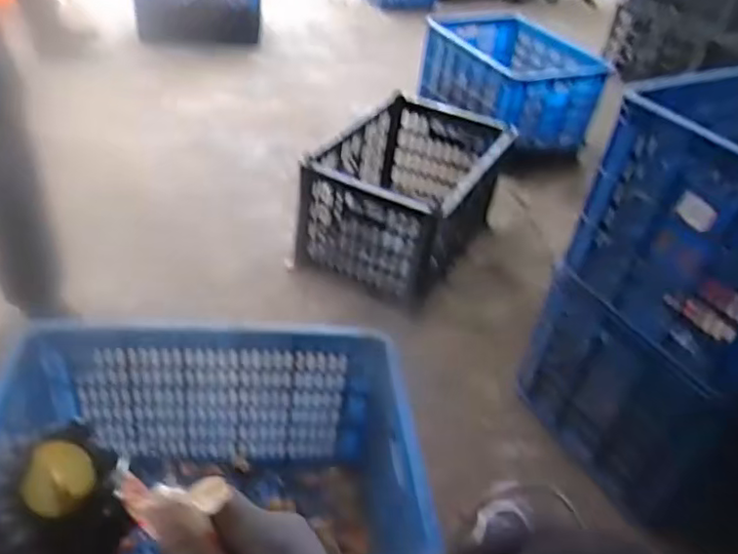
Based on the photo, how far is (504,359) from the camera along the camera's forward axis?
134.9cm

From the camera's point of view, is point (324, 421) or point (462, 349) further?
point (462, 349)

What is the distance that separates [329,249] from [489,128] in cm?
56.2

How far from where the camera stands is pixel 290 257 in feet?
5.071

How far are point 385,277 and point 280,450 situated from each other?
54.5 cm

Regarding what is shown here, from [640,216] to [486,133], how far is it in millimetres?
830

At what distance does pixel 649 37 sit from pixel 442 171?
122.4cm

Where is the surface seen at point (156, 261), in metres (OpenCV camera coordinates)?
(-0.582, -0.040, 1.640)

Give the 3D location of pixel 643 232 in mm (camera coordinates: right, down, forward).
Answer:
(391, -63, 955)

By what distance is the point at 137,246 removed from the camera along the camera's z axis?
166.7cm

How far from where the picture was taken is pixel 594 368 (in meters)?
1.135

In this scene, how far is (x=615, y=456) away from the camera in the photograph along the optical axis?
3.758 feet

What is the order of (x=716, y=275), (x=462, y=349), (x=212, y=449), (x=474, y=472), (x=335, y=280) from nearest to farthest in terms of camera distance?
1. (x=716, y=275)
2. (x=212, y=449)
3. (x=474, y=472)
4. (x=462, y=349)
5. (x=335, y=280)

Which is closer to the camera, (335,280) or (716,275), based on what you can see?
(716,275)

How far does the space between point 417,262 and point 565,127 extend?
922mm

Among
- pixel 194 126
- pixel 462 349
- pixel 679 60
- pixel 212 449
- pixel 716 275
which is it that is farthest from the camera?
pixel 679 60

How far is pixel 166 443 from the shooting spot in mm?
980

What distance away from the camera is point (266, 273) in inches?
60.59

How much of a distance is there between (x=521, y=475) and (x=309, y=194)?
0.758 meters

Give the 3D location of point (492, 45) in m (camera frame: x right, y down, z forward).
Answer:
(0.432, -0.830, 2.329)

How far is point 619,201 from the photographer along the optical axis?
985 mm

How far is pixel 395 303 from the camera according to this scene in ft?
4.951

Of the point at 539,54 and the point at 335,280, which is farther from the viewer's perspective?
the point at 539,54
